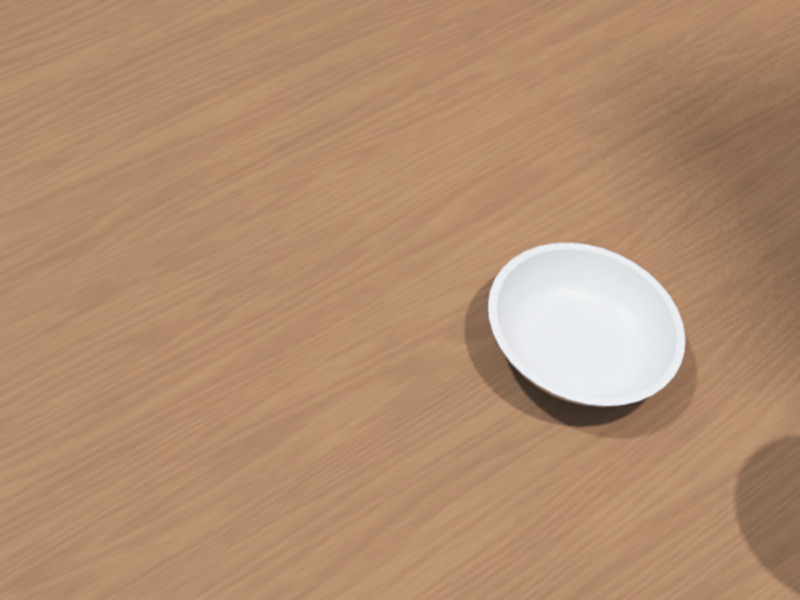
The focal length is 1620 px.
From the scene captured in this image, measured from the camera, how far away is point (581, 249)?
64.6 cm

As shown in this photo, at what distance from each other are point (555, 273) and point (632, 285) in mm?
31

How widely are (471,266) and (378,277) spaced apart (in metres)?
0.040

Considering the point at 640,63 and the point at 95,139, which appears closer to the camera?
the point at 95,139

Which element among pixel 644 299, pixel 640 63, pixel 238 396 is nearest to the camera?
pixel 238 396

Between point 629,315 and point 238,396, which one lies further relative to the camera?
point 629,315

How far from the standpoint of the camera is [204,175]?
658 millimetres

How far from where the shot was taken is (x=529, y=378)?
0.602m

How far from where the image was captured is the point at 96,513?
21.83 inches

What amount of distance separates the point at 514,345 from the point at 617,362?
0.138ft

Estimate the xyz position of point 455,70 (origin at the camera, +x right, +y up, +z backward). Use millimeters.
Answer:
(25, 102, -724)

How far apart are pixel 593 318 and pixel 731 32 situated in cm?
20.6

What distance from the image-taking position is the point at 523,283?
640 mm

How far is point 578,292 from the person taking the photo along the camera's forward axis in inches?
25.57

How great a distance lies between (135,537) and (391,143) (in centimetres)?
21.9

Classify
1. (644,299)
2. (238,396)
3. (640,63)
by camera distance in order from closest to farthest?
(238,396) → (644,299) → (640,63)

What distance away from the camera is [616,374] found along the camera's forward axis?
629 millimetres

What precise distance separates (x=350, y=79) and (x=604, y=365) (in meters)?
0.176

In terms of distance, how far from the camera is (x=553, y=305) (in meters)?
0.644

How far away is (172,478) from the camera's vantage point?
22.38 inches

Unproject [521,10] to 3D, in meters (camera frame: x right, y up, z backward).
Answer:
(0.057, 0.135, -0.758)

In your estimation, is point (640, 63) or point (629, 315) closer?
point (629, 315)

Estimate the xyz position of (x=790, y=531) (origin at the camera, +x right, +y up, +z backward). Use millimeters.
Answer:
(145, -86, -603)
